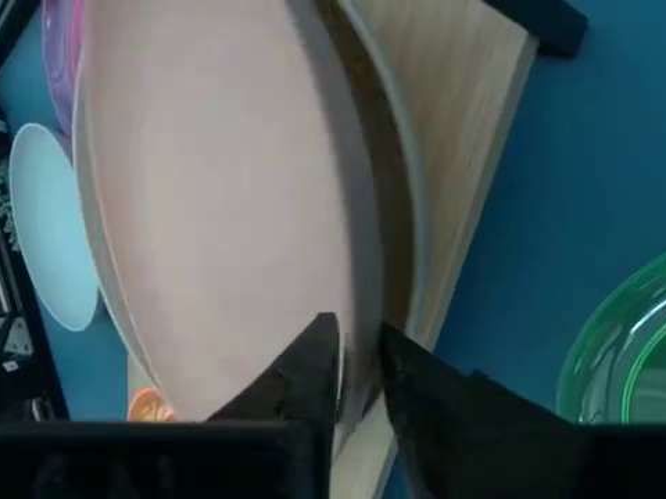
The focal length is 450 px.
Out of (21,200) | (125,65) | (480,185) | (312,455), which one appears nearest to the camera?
(312,455)

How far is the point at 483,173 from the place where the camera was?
0.133 meters

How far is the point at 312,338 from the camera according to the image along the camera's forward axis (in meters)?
0.089

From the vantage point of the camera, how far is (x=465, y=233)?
14.0 cm

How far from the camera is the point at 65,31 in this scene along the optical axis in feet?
1.118

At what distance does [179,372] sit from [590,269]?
17.8 centimetres

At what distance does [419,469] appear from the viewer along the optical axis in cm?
7.7

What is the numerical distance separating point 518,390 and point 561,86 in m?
0.117

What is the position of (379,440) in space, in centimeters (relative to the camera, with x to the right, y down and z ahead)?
(1.9, 7.9, 18.5)

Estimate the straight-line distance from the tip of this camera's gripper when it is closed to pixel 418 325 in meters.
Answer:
0.047

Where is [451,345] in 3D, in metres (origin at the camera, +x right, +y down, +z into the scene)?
(0.052, 0.043, 0.202)

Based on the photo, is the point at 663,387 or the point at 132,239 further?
the point at 132,239

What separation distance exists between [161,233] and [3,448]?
0.615 ft

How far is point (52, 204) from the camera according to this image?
1.429 ft

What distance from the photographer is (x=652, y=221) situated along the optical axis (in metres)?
0.149

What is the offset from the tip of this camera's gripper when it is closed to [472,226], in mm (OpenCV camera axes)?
(38, -26, 31)

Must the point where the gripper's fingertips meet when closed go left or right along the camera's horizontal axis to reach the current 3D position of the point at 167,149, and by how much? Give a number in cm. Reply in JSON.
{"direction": "left", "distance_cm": 7.7}

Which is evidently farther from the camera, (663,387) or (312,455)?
(663,387)

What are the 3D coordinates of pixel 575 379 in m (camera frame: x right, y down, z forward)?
(0.091, 0.049, 0.174)

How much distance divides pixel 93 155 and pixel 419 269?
0.176m

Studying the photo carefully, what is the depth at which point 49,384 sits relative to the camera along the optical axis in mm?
561

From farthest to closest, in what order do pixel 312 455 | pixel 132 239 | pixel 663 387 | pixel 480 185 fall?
pixel 132 239
pixel 663 387
pixel 480 185
pixel 312 455

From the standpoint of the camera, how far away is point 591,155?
0.155 m

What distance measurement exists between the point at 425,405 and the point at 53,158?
0.441 meters

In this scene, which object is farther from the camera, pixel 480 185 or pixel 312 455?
pixel 480 185

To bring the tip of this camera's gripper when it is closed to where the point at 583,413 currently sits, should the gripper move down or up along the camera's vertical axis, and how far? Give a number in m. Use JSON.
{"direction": "down", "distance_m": 0.043}
